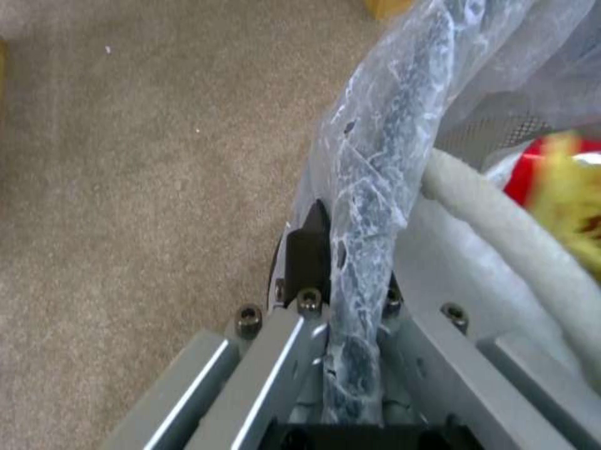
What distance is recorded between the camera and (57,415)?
1.041 feet

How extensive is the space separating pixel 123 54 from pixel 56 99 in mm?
117

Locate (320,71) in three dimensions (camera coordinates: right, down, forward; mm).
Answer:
(31, -186, 490)

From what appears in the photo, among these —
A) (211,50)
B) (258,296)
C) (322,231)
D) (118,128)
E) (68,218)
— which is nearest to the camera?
(322,231)

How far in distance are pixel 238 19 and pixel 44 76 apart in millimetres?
332

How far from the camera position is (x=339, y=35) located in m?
0.520

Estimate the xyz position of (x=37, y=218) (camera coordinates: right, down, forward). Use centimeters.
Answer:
(-35.7, -0.7, 40.5)

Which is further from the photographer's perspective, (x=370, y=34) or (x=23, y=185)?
(x=370, y=34)

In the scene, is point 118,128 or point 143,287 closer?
point 143,287

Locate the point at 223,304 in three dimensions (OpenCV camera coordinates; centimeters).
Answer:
(-9.1, 6.9, 35.7)

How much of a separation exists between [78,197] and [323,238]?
0.431m

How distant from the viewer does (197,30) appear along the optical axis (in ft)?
1.754

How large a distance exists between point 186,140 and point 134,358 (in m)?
0.234

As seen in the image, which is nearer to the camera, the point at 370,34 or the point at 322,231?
the point at 322,231

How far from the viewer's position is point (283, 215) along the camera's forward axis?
398mm

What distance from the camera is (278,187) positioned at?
1.357 ft

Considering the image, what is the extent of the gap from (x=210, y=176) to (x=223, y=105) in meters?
0.100

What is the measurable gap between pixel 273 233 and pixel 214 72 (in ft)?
0.812

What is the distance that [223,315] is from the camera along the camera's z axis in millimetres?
352

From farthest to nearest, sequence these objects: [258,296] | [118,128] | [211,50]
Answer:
1. [211,50]
2. [118,128]
3. [258,296]

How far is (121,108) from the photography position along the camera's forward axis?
473 millimetres

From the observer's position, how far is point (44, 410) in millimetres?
319

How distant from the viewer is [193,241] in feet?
1.270
